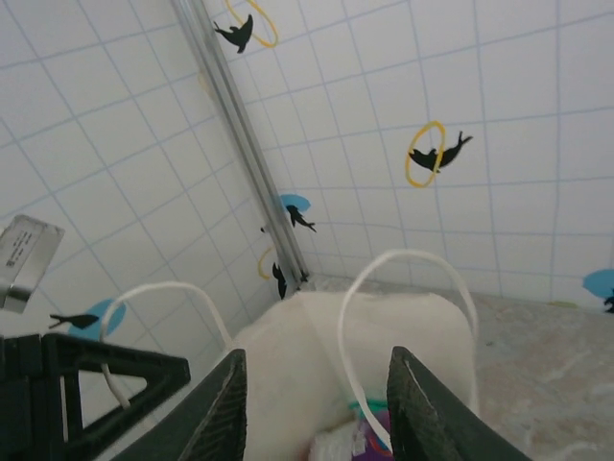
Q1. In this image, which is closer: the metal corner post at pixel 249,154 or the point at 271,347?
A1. the point at 271,347

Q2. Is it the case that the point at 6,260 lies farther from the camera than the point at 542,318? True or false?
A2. false

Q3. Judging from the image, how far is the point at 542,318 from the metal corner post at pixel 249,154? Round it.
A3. 55 cm

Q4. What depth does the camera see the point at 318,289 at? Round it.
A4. 77 cm

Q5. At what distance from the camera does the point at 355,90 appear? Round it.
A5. 55 cm

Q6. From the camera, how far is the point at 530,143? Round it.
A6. 47 cm

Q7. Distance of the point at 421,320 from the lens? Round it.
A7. 27 cm

